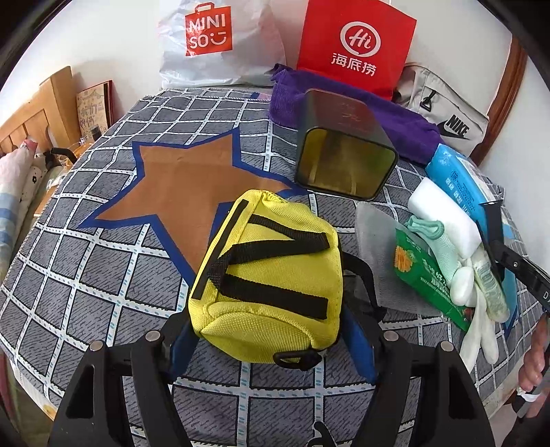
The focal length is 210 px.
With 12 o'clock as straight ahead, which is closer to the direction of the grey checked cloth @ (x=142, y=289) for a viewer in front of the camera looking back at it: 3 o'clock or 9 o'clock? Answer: 3 o'clock
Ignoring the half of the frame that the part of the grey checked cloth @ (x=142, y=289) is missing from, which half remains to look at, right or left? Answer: left
